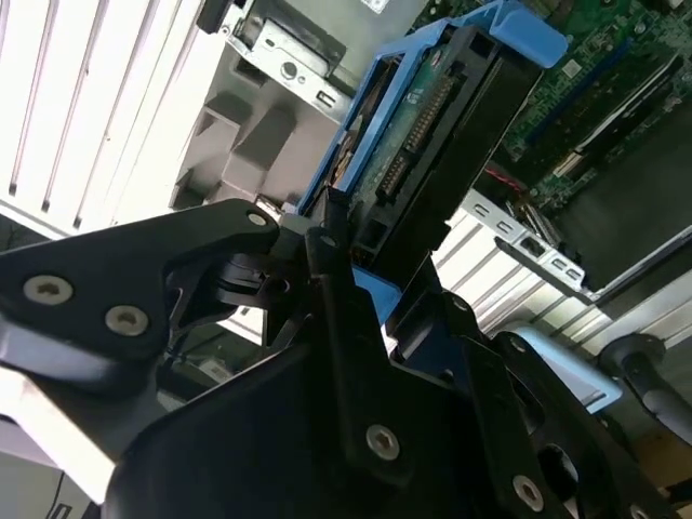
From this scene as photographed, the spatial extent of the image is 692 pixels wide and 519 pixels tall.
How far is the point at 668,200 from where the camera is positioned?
325mm

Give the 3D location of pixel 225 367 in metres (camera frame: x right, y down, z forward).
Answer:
(-0.523, 0.488, 1.881)

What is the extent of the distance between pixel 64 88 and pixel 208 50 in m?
0.165

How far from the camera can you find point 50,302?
66mm

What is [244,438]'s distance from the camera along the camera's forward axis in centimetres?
6.5

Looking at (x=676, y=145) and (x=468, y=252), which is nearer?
(x=676, y=145)

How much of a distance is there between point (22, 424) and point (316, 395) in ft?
0.155

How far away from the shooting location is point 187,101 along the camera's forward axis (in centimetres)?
43.9

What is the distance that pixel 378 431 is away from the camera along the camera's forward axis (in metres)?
0.067

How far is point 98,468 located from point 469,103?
11.9 centimetres

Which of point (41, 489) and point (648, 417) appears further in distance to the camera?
point (648, 417)

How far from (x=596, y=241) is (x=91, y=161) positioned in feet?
1.747

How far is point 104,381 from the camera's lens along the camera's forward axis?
0.214ft

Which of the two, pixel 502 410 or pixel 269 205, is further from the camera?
pixel 269 205

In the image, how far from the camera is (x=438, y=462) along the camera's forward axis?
0.245 ft

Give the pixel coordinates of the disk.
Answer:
(443,120)

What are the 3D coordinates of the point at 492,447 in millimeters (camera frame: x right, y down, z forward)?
(26, 34, 75)

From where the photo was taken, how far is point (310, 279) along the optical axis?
4.03 inches
